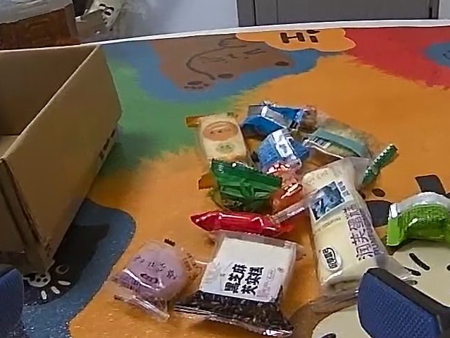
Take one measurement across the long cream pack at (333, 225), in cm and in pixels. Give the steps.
Physical span ≈ 4.0 cm
Opposite edges: (312, 234), (368, 213)
Span in the image = √((368 - 312)² + (234 - 213)²) = 60 px
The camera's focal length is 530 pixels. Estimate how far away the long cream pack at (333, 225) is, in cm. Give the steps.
Distance from the camera = focal length × physical span / span in the image = 530 × 4.0 / 60 = 35.3 cm
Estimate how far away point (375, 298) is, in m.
0.115
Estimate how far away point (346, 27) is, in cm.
71.8
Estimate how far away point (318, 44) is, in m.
0.670
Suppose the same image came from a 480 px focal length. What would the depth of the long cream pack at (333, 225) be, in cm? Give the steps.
Distance from the camera = focal length × physical span / span in the image = 480 × 4.0 / 60 = 32.0 cm
